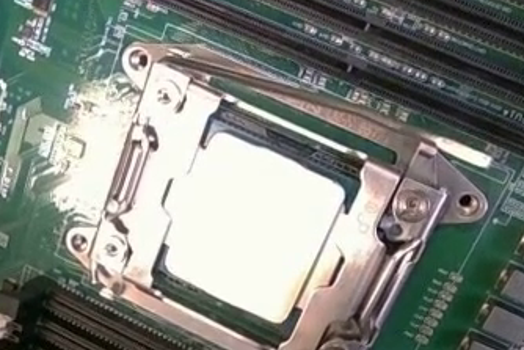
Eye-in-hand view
What's the grasp width for the cpu (mm)? No need to be exact. Answer in a sentence.
I'd say 43mm.

depth from camera for the cpu
Use mm. No need to be exact. Answer in a sentence.
Its depth is about 163mm.

